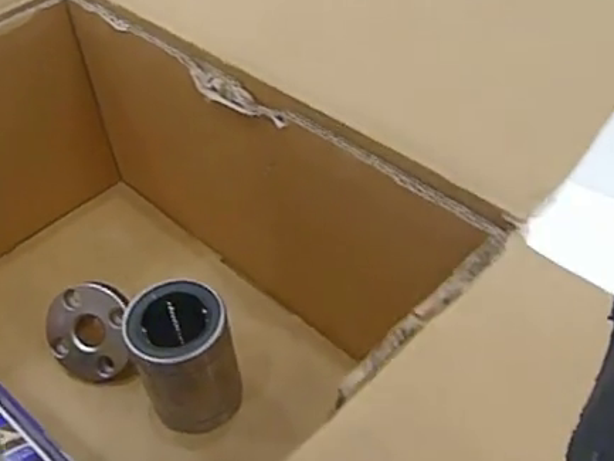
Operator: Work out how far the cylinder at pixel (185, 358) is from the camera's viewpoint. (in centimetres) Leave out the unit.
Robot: 32.4
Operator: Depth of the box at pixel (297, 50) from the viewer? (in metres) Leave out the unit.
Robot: 0.318
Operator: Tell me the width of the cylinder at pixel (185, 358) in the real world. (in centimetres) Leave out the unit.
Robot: 4.8
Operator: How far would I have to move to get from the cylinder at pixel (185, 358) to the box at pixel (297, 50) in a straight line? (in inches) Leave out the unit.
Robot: 6.1
